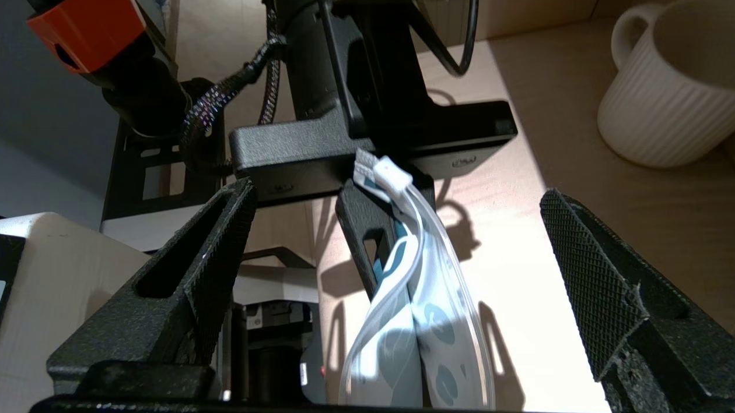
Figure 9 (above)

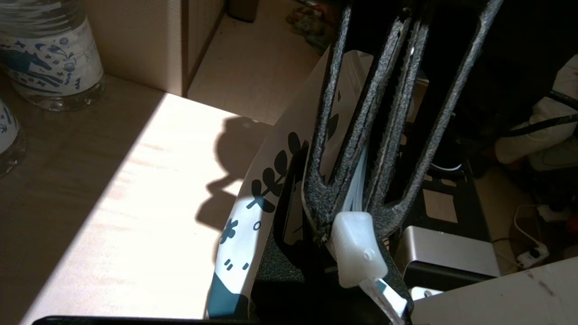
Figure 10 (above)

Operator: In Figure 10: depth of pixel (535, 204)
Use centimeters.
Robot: 156.6 centimetres
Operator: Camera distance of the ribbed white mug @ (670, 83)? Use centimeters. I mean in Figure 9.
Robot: 25.2 centimetres
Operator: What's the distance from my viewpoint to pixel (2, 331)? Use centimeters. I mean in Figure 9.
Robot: 18.7 centimetres
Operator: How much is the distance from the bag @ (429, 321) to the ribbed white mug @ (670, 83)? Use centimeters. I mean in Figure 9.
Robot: 24.9 centimetres
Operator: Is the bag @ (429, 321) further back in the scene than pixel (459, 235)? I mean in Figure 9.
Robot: no
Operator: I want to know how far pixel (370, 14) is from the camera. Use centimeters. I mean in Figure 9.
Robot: 16.2 centimetres
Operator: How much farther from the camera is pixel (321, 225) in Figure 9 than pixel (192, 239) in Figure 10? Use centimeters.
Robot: 10.5 centimetres
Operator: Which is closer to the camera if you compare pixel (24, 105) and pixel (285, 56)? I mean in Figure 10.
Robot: pixel (24, 105)
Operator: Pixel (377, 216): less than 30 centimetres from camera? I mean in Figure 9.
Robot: yes
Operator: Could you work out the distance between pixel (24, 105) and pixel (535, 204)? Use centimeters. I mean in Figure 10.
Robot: 204.7 centimetres
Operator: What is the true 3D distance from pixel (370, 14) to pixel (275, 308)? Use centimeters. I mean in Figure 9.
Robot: 81.5 centimetres
